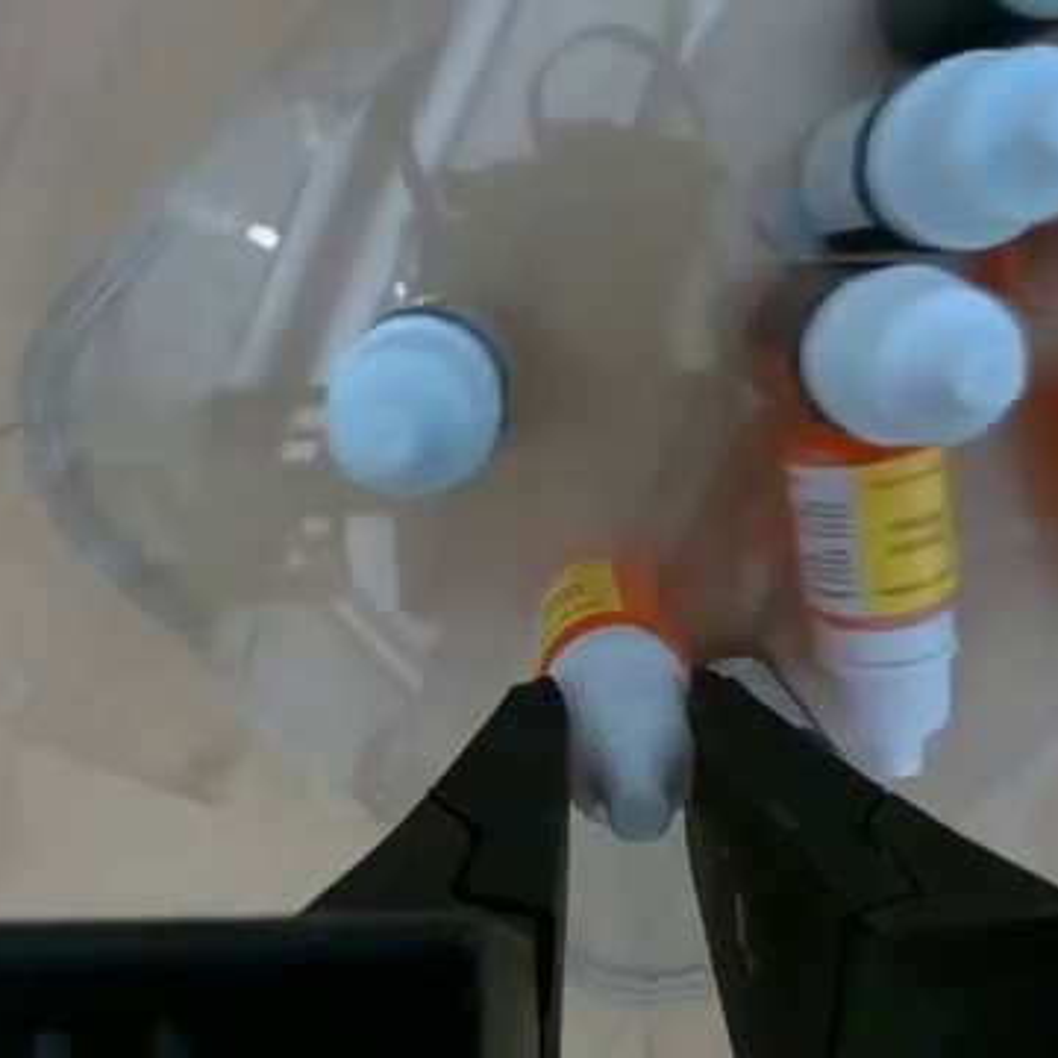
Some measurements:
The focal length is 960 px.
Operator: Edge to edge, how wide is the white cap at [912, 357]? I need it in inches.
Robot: 0.8 in
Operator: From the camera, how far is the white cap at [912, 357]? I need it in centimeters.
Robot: 8.4 cm
